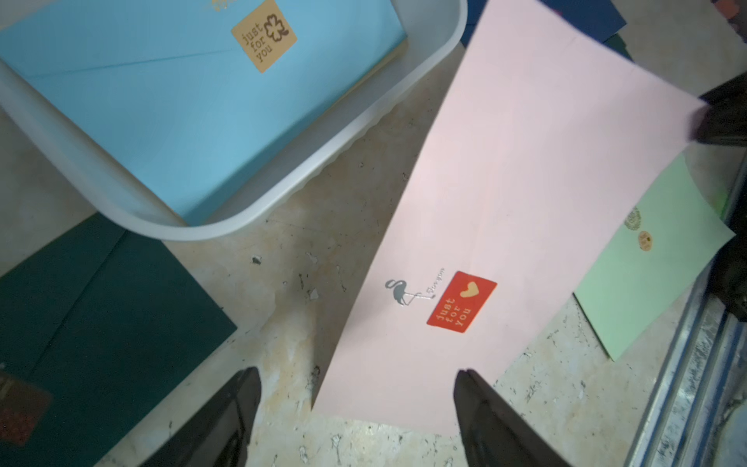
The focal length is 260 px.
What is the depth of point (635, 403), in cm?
23.7
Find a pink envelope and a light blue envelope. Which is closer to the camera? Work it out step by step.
Pink envelope: pixel (558, 130), depth ≈ 10.6 cm
Light blue envelope: pixel (144, 69), depth ≈ 13.9 cm
Comparison: 10.6 < 13.9
Answer: pink envelope
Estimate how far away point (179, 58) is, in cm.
14.6
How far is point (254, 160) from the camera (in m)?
0.176
